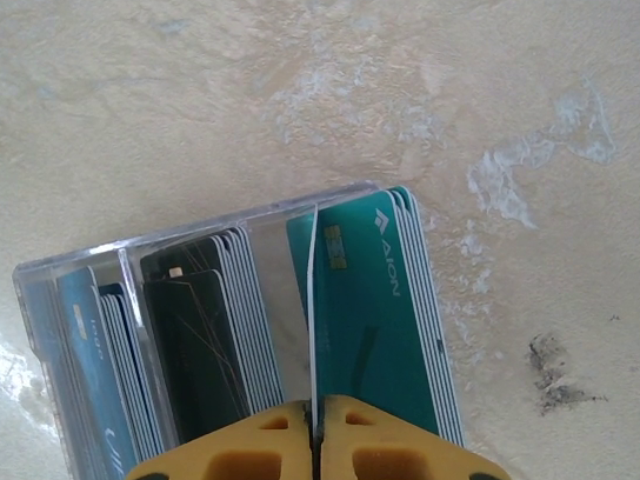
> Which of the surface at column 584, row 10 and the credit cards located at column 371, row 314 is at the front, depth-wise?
The credit cards located at column 371, row 314.
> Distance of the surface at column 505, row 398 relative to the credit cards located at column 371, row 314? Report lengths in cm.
Approx. 9.6cm.
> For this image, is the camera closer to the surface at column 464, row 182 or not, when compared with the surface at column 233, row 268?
No.
